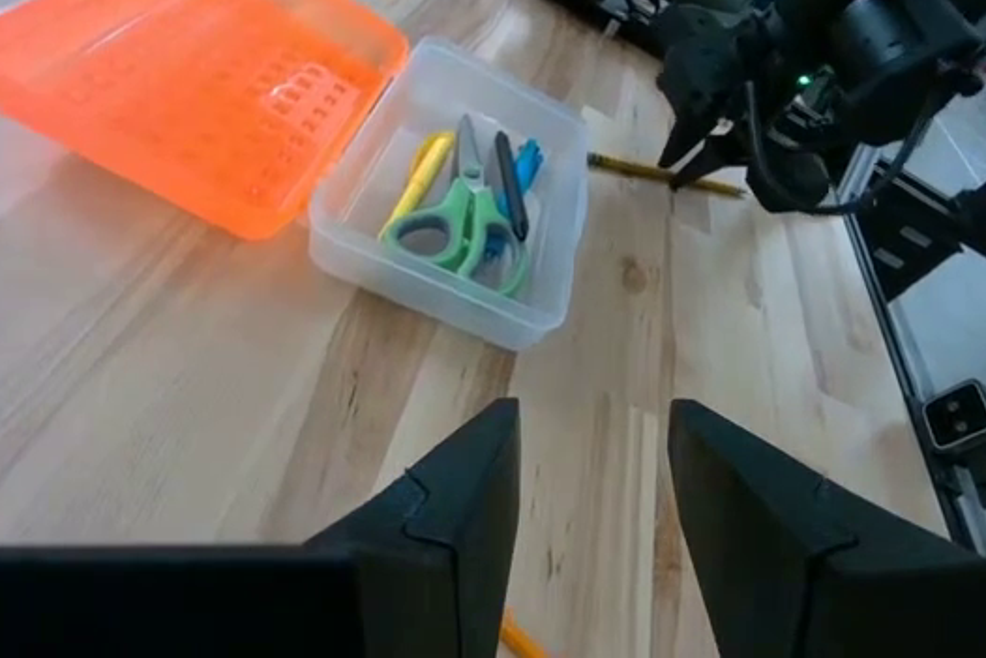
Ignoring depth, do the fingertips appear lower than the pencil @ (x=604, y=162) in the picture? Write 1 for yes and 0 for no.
1

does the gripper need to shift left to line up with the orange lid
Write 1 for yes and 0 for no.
1

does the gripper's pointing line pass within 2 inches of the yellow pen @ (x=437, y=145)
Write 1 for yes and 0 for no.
0

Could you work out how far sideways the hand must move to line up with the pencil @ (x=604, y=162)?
Right 1.3 inches

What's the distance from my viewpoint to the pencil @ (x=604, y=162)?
19.1 inches

